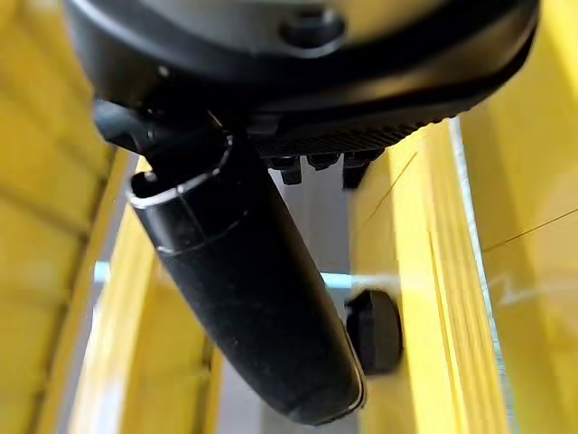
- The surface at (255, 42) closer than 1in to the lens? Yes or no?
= no
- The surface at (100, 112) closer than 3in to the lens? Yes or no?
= yes
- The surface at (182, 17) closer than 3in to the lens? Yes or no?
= yes
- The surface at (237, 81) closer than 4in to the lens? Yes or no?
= yes
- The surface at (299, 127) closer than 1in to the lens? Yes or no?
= no
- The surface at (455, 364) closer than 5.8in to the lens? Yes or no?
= no
